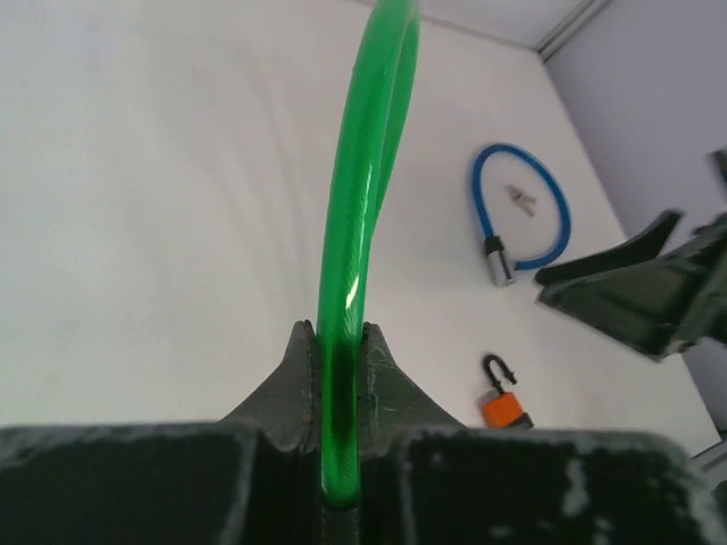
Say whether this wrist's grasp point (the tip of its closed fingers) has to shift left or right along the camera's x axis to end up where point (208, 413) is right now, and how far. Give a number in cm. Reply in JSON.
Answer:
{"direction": "left", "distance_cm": 11.3}

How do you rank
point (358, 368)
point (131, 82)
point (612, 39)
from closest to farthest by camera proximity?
point (358, 368), point (131, 82), point (612, 39)

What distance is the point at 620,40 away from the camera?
0.83m

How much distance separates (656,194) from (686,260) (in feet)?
1.93

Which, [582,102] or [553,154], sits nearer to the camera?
[553,154]

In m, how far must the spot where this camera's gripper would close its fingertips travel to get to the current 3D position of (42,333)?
0.28

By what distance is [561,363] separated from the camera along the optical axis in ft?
1.94

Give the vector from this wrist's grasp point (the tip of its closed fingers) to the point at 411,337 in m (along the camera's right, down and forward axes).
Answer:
(0.054, 0.047, 0.343)

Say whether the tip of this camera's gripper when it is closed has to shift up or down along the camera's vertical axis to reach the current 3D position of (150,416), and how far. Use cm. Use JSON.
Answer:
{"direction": "down", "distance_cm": 8.6}

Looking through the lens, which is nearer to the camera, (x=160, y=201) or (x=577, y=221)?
(x=160, y=201)

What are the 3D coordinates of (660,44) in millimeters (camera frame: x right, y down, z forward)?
(471, -362, 783)

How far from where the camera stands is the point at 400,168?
585 mm

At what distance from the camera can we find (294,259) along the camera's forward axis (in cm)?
45.9

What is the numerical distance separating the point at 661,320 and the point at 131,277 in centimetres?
37.7

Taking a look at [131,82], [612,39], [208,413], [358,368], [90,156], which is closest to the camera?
[358,368]

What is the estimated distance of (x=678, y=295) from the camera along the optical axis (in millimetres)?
306

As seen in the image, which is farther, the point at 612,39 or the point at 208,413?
the point at 612,39

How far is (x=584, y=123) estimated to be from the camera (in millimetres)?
893

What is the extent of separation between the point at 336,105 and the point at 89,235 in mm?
321

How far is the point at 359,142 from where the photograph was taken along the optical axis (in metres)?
0.11

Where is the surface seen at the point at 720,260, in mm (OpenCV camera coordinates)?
(211, -7, 292)

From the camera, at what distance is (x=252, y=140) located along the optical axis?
491 millimetres

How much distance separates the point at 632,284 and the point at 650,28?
0.69 metres

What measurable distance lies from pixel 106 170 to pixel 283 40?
28.6 centimetres

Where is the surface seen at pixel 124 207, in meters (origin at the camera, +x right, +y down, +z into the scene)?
(-0.198, -0.054, 0.395)

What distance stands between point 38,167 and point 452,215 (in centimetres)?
42.9

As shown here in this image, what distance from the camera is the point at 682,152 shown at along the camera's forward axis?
768 mm
